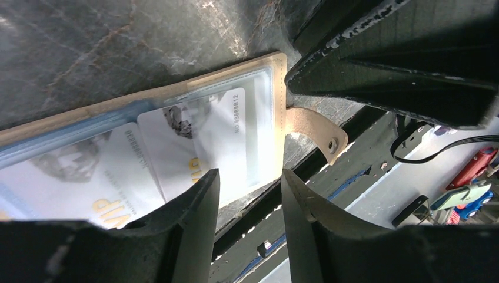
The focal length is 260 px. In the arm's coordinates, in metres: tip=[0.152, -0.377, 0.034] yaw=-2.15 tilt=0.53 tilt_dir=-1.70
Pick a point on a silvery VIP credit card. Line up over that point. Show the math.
Silvery VIP credit card: at (195, 130)
Spot straight below the gripper: (235, 154)
Offset right in the picture ≈ -0.024 m
Offset up in the picture ≈ 0.027 m
Picture right, in the arm's axes = (cos(yaw), sin(yaw)) = (cos(-2.15), sin(-2.15)) = (-0.547, -0.837)
Picture up, in the arm's axes = (-sin(yaw), cos(yaw)) = (0.837, -0.547)
Move = offset right × picture right + offset up × picture up = -0.024 × (-0.547, -0.837) + 0.027 × (0.837, -0.547) = (0.036, 0.005) m
Goal = tip + move = (0.152, -0.377) + (0.036, 0.005) = (0.188, -0.372) m
Length of the move = √(0.036² + 0.005²) = 0.036 m
Lined up already (within 0.02 m)? 0.036 ≥ 0.02, so no
